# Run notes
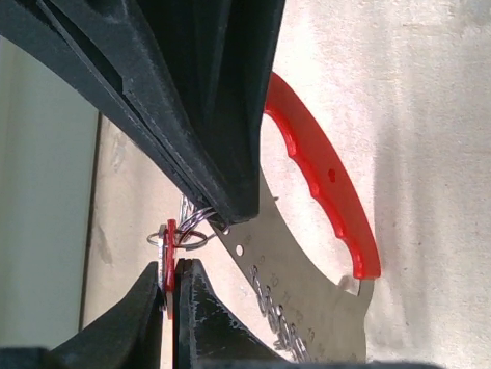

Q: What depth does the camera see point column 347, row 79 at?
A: Approximately 25.4cm
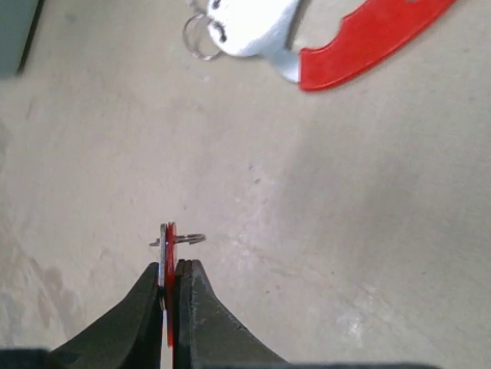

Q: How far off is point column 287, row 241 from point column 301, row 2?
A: Approximately 11.6cm
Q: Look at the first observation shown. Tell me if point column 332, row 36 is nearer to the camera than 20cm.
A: No
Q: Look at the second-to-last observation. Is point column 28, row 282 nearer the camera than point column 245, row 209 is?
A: No
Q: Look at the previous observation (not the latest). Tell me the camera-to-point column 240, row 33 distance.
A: Approximately 13.0cm
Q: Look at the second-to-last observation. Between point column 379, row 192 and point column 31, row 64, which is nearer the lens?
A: Point column 379, row 192
